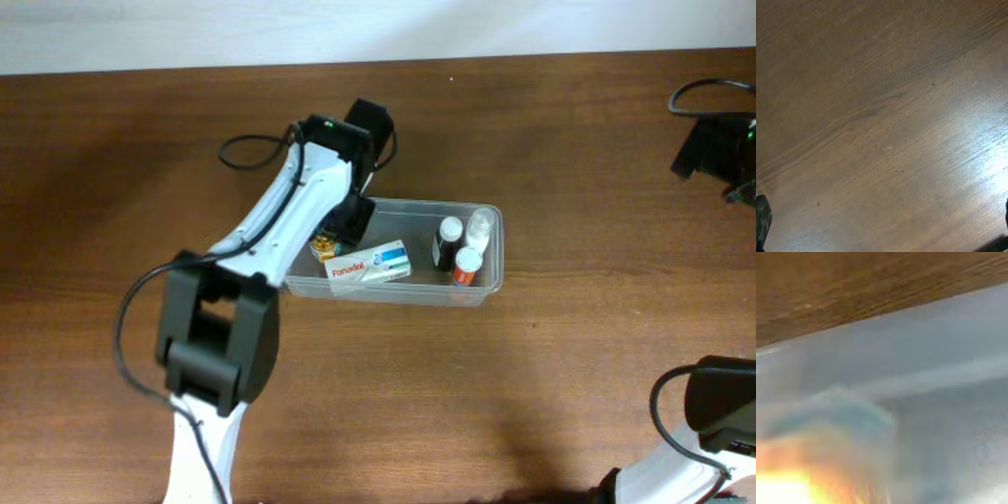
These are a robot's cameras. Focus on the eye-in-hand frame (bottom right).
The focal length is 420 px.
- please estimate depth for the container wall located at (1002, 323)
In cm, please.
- 13.6 cm.
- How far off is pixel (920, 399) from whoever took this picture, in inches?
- 5.8 in.
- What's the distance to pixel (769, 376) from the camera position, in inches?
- 5.7 in.
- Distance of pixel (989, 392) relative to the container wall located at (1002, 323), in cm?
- 2.3 cm.
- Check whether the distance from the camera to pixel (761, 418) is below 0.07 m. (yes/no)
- No.
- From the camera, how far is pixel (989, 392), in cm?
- 14.5 cm.
